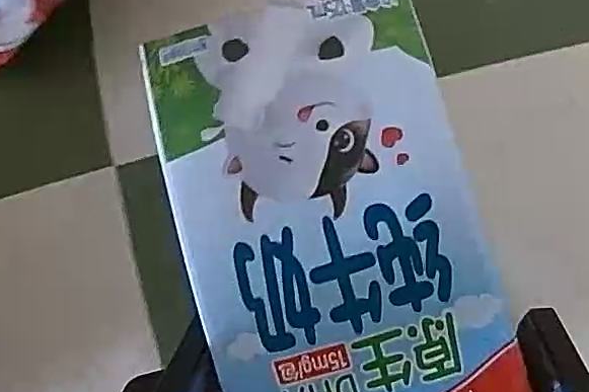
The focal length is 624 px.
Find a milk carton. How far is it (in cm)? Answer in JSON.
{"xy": [325, 253], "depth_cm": 9.6}
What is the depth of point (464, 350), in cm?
9.3
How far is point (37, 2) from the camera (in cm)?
11.9
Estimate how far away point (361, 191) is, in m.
0.099
